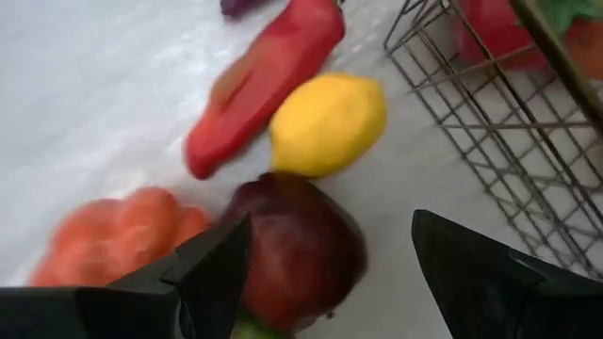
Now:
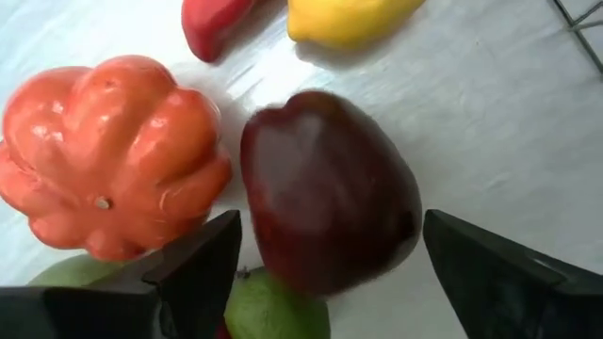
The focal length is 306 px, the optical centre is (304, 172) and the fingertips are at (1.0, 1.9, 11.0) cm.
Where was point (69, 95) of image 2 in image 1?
[107, 222]
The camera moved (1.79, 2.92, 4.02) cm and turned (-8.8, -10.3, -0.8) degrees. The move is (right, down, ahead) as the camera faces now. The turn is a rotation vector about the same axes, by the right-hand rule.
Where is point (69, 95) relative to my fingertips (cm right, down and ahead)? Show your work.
In image 1: (107, 222)
Lens distortion: small
Corrected for the turn = (107, 222) rotated by (8.8, 10.3, 0.8) degrees = (179, 170)
Shift in x = 179 − 69 = 110 px
Pixels from centre = 179 − 304 = -125 px
Depth = (focal length × move right − pixels from centre × move ahead) ÷ shift = (306 × 1.79 − (-125) × 4.02) ÷ 110 = (547.74 − (-502.5)) ÷ 110 = 1050.24 ÷ 110 = 9.5 cm
Right of the camera = (x − centre x) × depth ÷ focal length = (69 − 304) × 9.5 ÷ 306 = -7.3 cm
Down from the camera = (y − centre y) × depth ÷ focal length = (95 − 172) × 9.5 ÷ 306 = -2.4 cm
Offset = (right, down, depth) − fingertips = (-7.3, -2.4, 9.5) − (1.0, 1.9, 11.0) = (-8.3, -4.3, -1.5) cm
Would closing now pinch that exact spot? no
